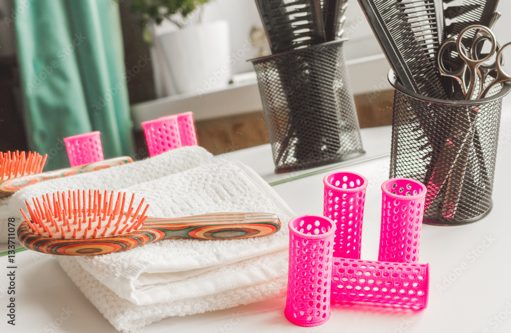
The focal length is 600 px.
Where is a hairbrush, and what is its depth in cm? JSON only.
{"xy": [121, 226], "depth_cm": 40.9}
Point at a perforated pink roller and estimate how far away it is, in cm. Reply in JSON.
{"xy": [309, 269], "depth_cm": 37.9}
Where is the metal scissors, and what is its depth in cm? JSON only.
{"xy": [469, 58], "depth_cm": 48.4}
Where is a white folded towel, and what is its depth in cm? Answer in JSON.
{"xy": [194, 256], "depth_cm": 41.5}
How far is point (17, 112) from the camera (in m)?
0.476
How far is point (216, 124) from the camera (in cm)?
54.6
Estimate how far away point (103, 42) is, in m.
0.490
